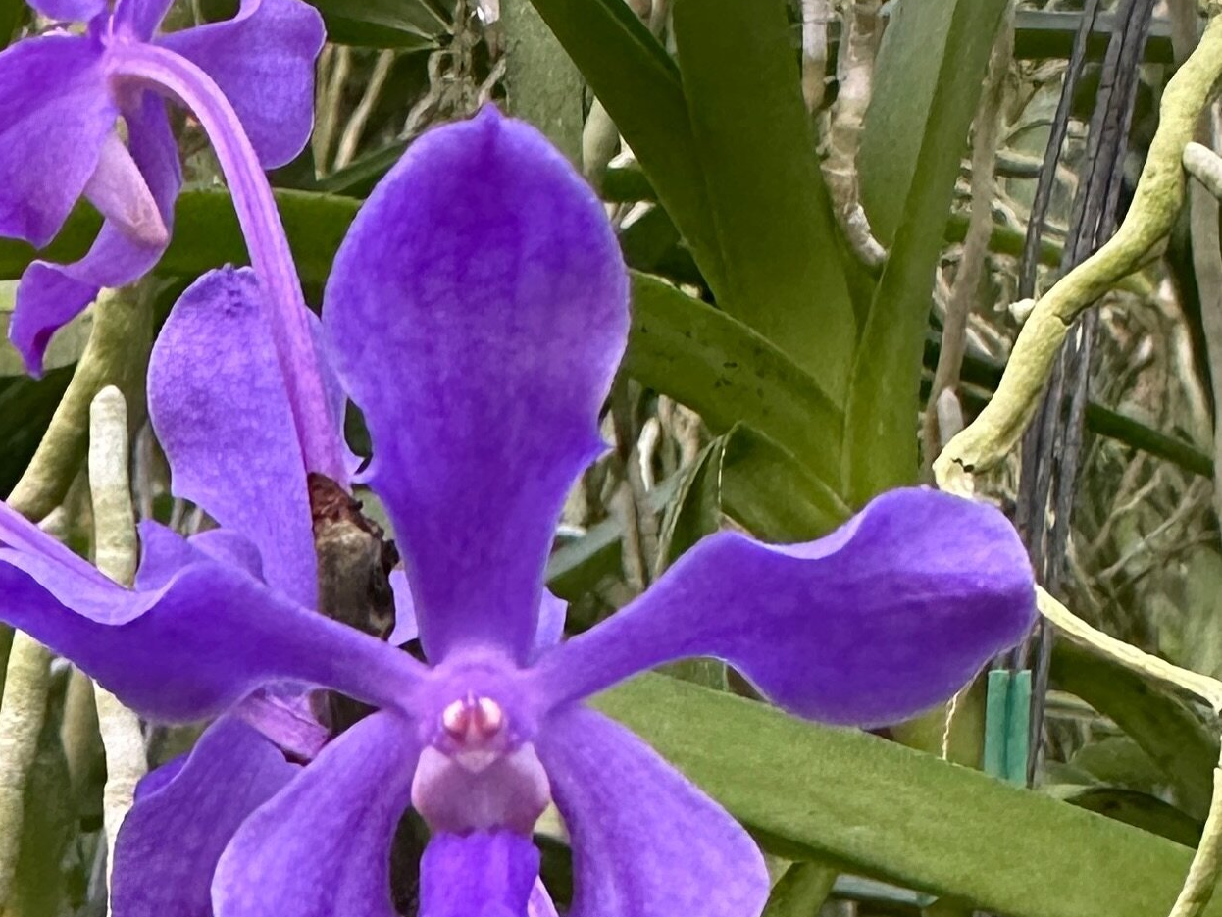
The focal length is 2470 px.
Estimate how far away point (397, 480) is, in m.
0.114
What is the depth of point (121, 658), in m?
0.109
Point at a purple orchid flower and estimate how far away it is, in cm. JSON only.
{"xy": [502, 720], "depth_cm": 11.4}
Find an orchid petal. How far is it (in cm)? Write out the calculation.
Position in the image: (480, 364)
Endpoints: (475, 640), (483, 111)
Apparent span = √((483 − 475)² + (640 − 111)²) = 529 px
Real span ≈ 2.4 cm
Distance from the camera = focal length × real span ÷ apparent span = 2470 × 2.4 ÷ 529 = 11.2 cm
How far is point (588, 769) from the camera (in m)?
0.114
